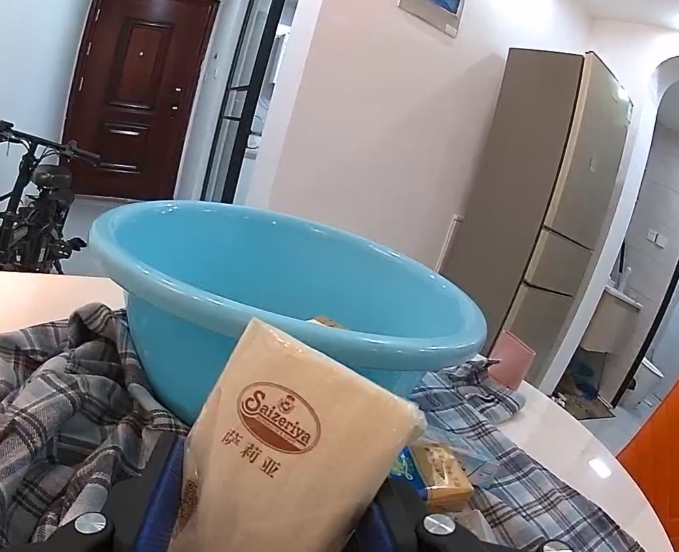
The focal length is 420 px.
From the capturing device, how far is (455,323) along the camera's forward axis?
12.14 inches

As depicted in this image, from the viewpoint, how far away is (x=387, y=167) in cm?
173.2

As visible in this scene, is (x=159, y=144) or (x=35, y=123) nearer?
(x=35, y=123)

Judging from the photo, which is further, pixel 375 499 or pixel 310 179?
pixel 310 179

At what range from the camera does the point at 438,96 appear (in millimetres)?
1699

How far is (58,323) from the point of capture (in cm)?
27.1

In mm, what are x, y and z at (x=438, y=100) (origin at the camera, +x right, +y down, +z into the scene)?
(458, -776, 1707)

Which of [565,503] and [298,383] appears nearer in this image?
[298,383]

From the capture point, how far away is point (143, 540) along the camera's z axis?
0.060 meters

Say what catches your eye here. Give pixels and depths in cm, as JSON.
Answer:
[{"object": "Saizeriya napkin pack", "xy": [285, 467], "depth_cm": 8.7}, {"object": "blue basin", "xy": [192, 297], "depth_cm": 17.8}]

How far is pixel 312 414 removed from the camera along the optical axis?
92 millimetres

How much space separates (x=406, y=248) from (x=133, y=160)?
111.79 inches

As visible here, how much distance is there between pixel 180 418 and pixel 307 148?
1429mm

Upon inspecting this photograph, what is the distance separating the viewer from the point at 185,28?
3.209m

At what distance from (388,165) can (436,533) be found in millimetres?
1745

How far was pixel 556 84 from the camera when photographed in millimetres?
1508

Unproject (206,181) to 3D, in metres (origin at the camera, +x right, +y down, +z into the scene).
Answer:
(-0.981, -0.736, 3.006)

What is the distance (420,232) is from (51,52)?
2.537m
